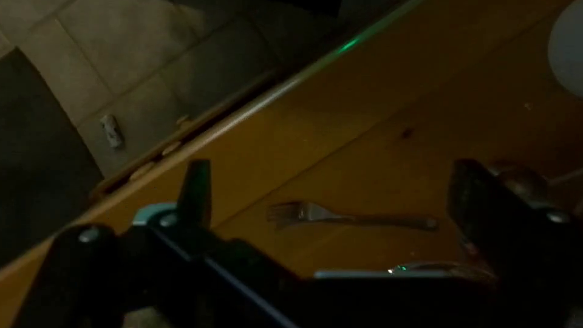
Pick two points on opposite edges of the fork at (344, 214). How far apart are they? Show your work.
True size ~ 16.9 cm
Opposite edges: (267, 213), (430, 217)
Size in the image = sqrt((430 - 267)**2 + (217 - 213)**2) = 163 px
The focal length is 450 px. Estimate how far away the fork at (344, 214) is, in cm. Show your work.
Depth = focal length * true size / size in the image = 450 * 16.9 / 163 = 46.7 cm
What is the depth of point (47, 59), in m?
1.431
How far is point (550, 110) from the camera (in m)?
0.441
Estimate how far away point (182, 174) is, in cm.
46.7
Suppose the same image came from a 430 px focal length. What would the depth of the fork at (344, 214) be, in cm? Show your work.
Depth = focal length * true size / size in the image = 430 * 16.9 / 163 = 44.6 cm
